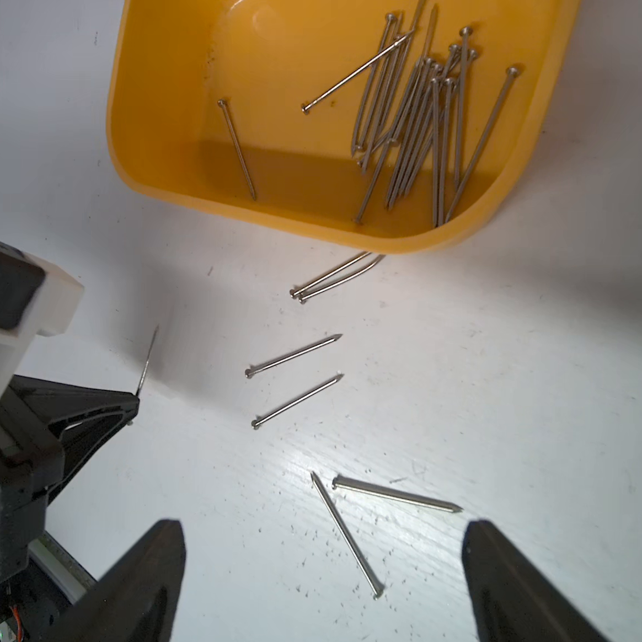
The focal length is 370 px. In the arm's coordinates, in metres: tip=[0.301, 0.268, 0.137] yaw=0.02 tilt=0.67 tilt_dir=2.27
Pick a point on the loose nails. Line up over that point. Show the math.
Loose nails: pixel (294, 354)
Going straight down, the gripper lands at: (424, 434)
Gap right in the image ≈ -0.083 m
Gap up in the image ≈ 0.040 m
Image right, in the arm's axes = (cos(yaw), sin(yaw)) = (cos(0.02), sin(0.02)) = (1.000, 0.020)
Image up, in the arm's axes = (-sin(yaw), cos(yaw)) = (-0.020, 1.000)
Move = gap right × image right + gap up × image up = -0.083 × (1.000, 0.020) + 0.040 × (-0.020, 1.000) = (-0.084, 0.038) m
Goal = tip + move = (0.301, 0.268) + (-0.084, 0.038) = (0.217, 0.306) m
Length of the move = √((-0.084)² + 0.038²) = 0.092 m
Lined up to begin with (within 0.02 m)? 0.092 ≥ 0.02, so no
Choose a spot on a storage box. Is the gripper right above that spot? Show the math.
Storage box: pixel (159, 172)
Going straight down, the gripper lands at: (424, 434)
Gap right in the image ≈ -0.164 m
Gap up in the image ≈ 0.152 m
Image right, in the arm's axes = (cos(yaw), sin(yaw)) = (cos(0.02), sin(0.02)) = (1.000, 0.020)
Image up, in the arm's axes = (-sin(yaw), cos(yaw)) = (-0.020, 1.000)
Move = gap right × image right + gap up × image up = -0.164 × (1.000, 0.020) + 0.152 × (-0.020, 1.000) = (-0.167, 0.149) m
Goal = tip + move = (0.301, 0.268) + (-0.167, 0.149) = (0.134, 0.417) m
Length of the move = √((-0.167)² + 0.149²) = 0.224 m
Lined up (within 0.02 m)? 0.224 ≥ 0.02, so no
